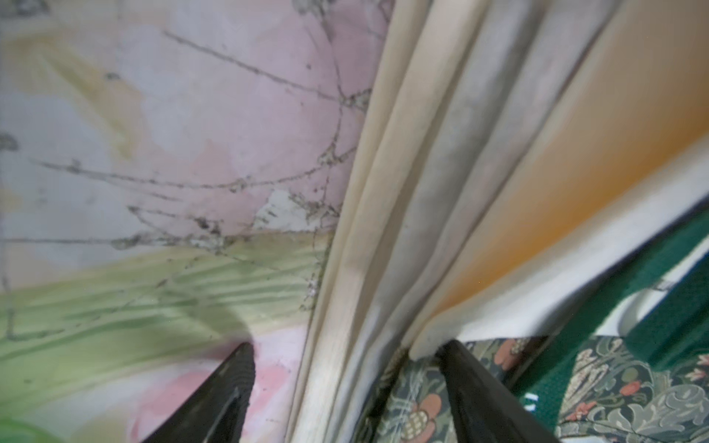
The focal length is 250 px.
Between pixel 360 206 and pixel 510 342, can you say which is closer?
pixel 360 206

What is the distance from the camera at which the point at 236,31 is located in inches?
2.22

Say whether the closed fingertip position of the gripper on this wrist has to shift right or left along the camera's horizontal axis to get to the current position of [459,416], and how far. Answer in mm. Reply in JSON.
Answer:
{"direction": "right", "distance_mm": 37}

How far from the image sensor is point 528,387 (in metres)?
0.13

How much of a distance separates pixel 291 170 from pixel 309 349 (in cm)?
7.4

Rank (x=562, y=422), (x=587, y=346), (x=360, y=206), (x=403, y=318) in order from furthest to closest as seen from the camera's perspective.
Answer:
(x=562, y=422), (x=587, y=346), (x=403, y=318), (x=360, y=206)

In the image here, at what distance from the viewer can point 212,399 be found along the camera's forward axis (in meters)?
0.07

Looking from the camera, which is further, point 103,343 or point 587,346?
point 587,346

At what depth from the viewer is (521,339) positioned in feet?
0.41

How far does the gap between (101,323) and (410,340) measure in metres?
0.11

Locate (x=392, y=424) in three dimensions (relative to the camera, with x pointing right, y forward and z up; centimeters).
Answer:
(1.9, 11.2, -8.8)

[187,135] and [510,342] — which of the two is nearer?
[187,135]

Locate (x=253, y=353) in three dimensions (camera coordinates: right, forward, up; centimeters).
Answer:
(-3.7, 9.7, -5.0)

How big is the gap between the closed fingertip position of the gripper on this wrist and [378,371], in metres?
0.02

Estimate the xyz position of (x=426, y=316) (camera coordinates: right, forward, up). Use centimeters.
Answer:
(3.2, 10.3, -3.9)

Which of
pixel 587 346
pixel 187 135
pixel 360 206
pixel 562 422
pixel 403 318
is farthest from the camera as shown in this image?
pixel 562 422

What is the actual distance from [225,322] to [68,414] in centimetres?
5.8

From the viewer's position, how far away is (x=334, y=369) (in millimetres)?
109

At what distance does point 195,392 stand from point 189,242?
4.0cm

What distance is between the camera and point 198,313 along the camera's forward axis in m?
0.08

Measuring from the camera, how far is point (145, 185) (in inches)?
2.49

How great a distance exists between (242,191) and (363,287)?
2.15 inches

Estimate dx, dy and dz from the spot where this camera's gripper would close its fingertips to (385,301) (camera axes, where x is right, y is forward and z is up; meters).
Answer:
(0.014, 0.005, 0.018)

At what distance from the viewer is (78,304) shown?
7.0cm

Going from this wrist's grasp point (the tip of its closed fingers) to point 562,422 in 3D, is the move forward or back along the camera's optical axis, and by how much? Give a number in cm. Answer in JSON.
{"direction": "forward", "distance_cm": 8.1}

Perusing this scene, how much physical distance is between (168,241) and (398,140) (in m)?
0.07

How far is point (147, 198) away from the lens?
0.07 m
